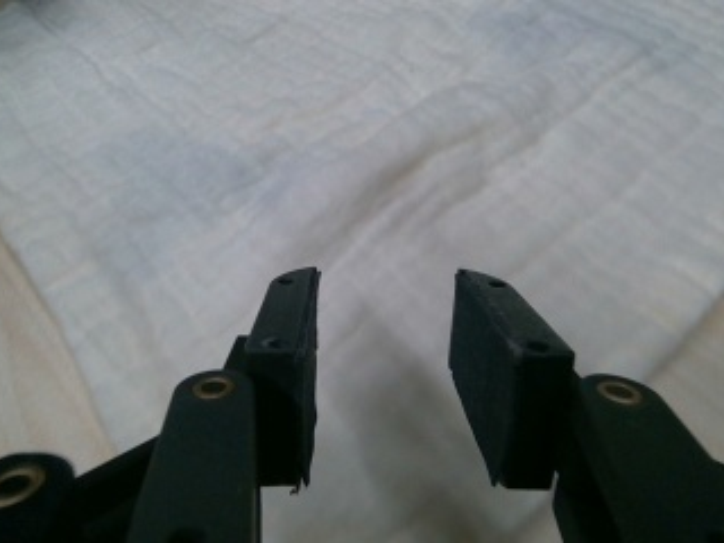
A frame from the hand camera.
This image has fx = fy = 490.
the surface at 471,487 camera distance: 11.6 centimeters.
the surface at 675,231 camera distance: 14.6 centimeters.
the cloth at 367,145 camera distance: 16.9 centimeters.
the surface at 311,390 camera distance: 8.1 centimeters.
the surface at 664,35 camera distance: 18.8 centimeters.
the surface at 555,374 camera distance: 7.1 centimeters.
